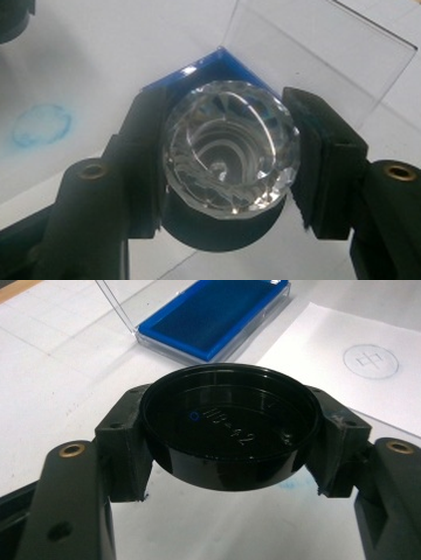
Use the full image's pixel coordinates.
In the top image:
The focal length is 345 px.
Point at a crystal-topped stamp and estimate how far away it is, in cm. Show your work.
Location: (230, 152)
Endpoints: (230, 81), (230, 219)
Apparent span = 219 - 81 = 138 px
Physical span ≈ 3.3 cm
Depth = focal length × physical span / apparent span = 345 × 3.3 / 138 = 8.2 cm
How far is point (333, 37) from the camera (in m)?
0.24
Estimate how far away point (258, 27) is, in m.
0.30
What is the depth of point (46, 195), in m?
0.24
